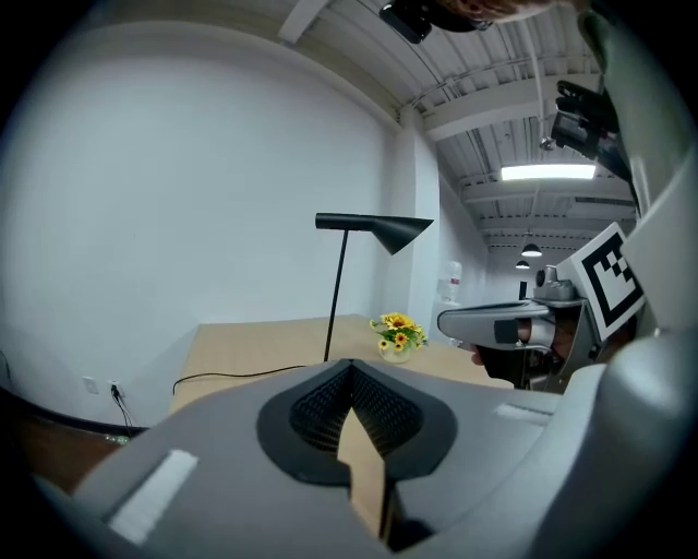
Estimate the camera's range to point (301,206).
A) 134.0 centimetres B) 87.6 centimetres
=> B
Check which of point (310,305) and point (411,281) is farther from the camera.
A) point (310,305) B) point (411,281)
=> B
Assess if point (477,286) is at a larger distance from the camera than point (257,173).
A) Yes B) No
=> A
